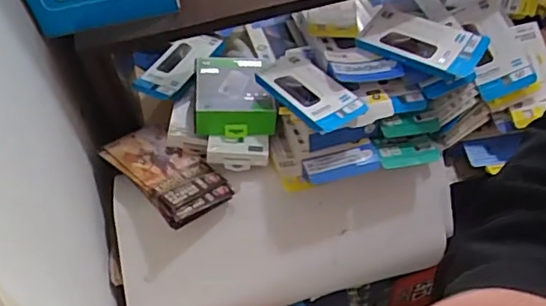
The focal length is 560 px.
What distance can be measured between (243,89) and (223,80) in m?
0.046

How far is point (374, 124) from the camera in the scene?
3.089 feet

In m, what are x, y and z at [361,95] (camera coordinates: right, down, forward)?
(0.148, -0.096, 0.938)

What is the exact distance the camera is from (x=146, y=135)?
1023 millimetres

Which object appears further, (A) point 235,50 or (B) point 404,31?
(A) point 235,50

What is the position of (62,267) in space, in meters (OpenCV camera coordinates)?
(-0.334, 0.182, 0.888)

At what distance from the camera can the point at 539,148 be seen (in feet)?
1.314

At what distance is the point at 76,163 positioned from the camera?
0.903 metres

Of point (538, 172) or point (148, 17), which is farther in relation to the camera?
point (148, 17)

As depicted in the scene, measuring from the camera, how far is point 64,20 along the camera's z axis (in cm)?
84.7

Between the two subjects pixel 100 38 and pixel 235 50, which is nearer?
pixel 100 38

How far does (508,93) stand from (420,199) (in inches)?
9.33

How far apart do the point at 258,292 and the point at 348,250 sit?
173 millimetres

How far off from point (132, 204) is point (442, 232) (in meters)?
0.553

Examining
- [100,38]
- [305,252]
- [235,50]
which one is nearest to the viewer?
[100,38]

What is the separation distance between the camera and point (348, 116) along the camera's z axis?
0.879 metres

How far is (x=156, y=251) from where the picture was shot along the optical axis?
93.3 cm

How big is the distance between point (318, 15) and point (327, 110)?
0.738ft

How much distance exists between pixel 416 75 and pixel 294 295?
1.438ft

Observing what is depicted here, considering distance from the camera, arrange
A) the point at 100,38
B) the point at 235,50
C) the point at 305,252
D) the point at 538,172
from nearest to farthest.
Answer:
the point at 538,172
the point at 100,38
the point at 305,252
the point at 235,50

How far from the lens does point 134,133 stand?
101.5cm

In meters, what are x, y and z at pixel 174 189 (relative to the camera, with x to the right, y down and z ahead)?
(-0.159, 0.059, 0.907)

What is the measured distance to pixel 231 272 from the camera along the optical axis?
945mm
